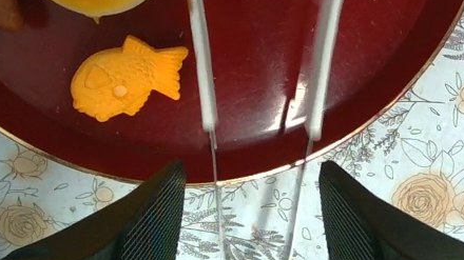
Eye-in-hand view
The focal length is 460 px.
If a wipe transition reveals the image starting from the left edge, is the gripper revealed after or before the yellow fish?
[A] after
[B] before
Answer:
[A]
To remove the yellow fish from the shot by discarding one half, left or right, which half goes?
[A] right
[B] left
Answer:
[B]
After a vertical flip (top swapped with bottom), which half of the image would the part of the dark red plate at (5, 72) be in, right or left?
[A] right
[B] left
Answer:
[B]
